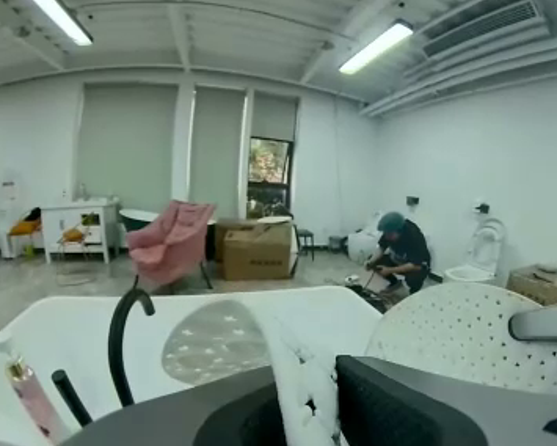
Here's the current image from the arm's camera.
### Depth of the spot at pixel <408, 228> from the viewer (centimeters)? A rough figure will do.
195cm or so.

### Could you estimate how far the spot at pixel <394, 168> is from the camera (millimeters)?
About 3632mm.

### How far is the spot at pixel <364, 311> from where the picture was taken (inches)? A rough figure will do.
About 37in from the camera.

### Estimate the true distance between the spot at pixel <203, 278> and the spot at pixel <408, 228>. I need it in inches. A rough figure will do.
The distance is about 89in.

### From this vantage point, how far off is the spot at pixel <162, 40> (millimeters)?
2709mm from the camera.

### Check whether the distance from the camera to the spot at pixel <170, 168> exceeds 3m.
Yes

